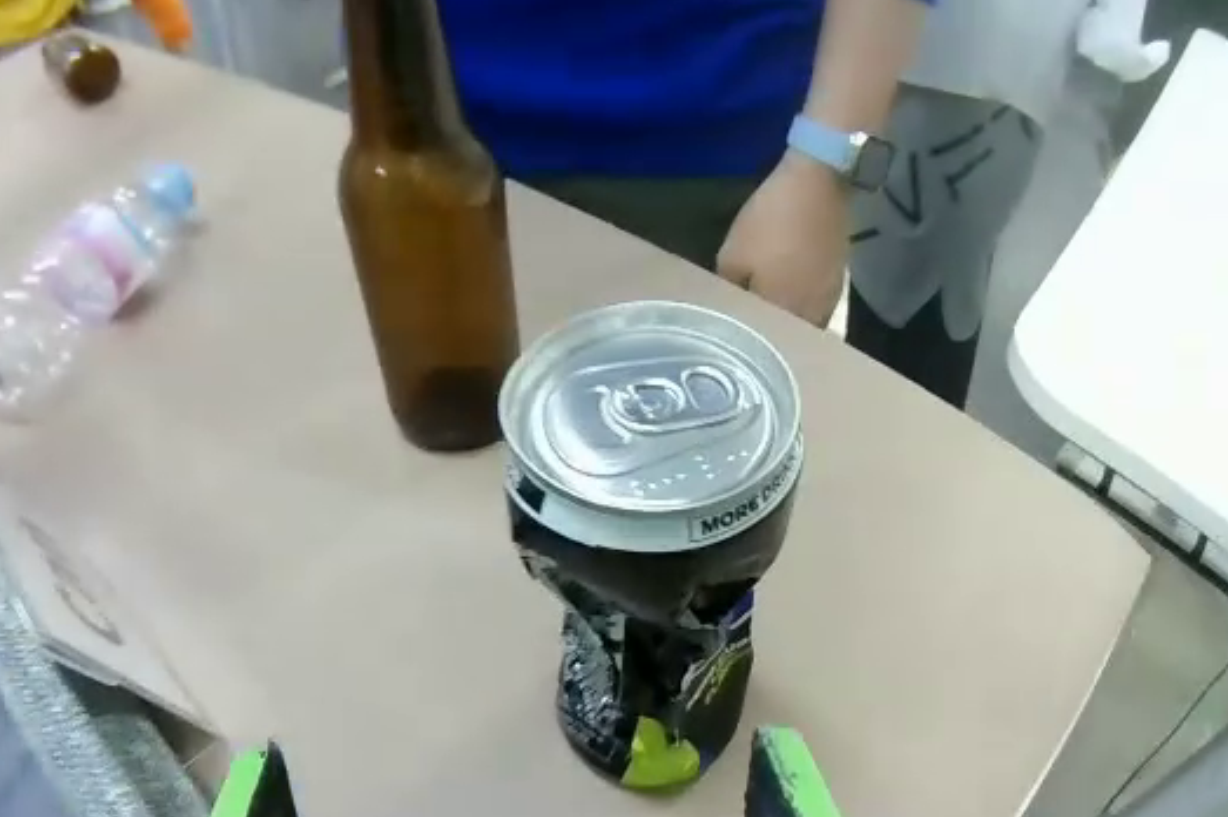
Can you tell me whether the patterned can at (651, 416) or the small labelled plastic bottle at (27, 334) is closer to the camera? The patterned can is closer.
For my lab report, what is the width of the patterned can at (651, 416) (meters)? The patterned can at (651, 416): about 0.048m.
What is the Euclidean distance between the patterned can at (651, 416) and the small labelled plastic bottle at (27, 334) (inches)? 13.1in
